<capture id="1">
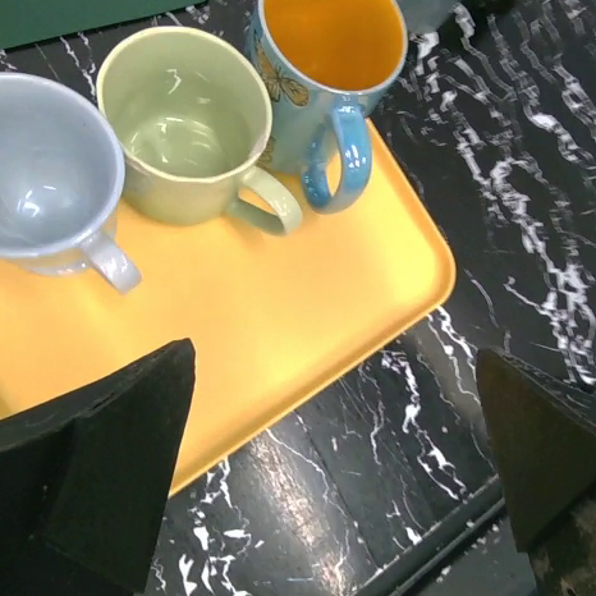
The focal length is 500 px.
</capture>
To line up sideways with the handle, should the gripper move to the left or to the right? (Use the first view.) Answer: Left.
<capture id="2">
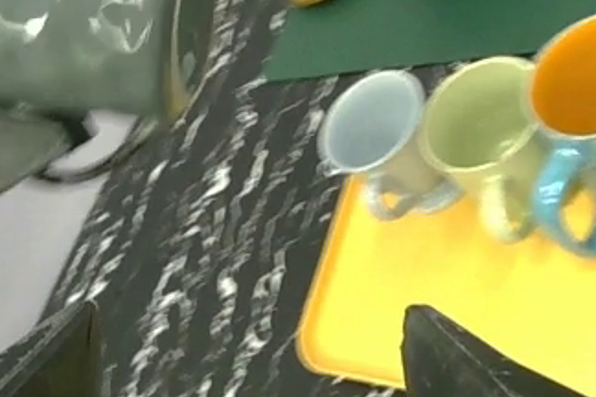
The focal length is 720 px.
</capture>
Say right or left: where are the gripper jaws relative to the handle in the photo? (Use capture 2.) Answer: Left.
